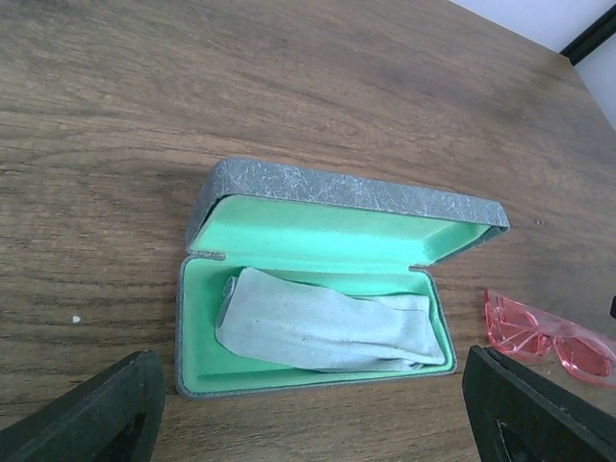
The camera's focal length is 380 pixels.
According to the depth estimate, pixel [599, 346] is two hundred ninety-three millimetres from the camera.
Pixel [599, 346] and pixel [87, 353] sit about three hundred fifty-one millimetres from each other.
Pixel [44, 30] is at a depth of two hundred twenty-eight millimetres.
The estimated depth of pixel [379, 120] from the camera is three hundred thirty-nine millimetres.
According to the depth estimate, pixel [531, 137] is four hundred sixty-nine millimetres from the camera.
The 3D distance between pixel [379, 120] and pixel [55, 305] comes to two hundred eighty millimetres.
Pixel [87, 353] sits one hundred sixty-one millimetres from the camera.
